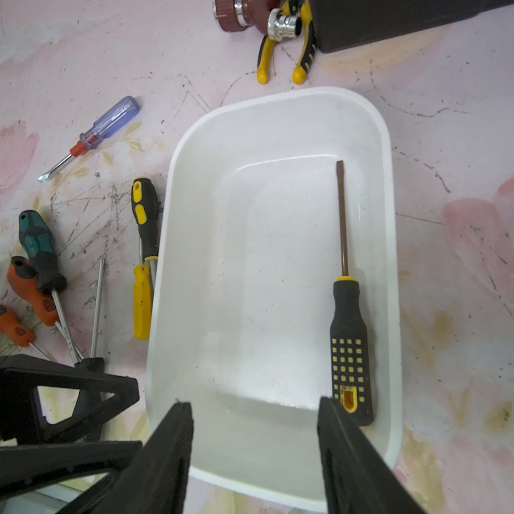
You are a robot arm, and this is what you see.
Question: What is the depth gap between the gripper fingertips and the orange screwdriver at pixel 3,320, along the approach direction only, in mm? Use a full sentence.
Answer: The orange screwdriver at pixel 3,320 lies ahead of the gripper tips, along the gripper axis, by 206 millimeters.

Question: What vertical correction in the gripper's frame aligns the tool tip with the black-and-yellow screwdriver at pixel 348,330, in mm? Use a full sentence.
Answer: The up/down offset of the black-and-yellow screwdriver at pixel 348,330 from the tool axis, in the gripper frame, is 50 millimeters down.

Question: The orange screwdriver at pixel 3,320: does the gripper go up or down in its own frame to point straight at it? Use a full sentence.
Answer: To aim directly at the orange screwdriver at pixel 3,320, the end effector must shift, in its own frame, down.

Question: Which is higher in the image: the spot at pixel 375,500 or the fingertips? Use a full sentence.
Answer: In the image, the fingertips appear higher than the spot at pixel 375,500.

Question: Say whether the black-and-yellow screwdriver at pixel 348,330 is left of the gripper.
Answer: No

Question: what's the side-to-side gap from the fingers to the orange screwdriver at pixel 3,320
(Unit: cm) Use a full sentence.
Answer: The TCP must translate sideways to align with the orange screwdriver at pixel 3,320, by 29.7 centimeters to the left.

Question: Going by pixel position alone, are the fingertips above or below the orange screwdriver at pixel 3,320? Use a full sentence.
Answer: The fingertips appear below the orange screwdriver at pixel 3,320 in the frame.

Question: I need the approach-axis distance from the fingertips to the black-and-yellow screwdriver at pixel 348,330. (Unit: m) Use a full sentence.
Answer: The axial distance from the jaws to the black-and-yellow screwdriver at pixel 348,330 is 0.097 meters.

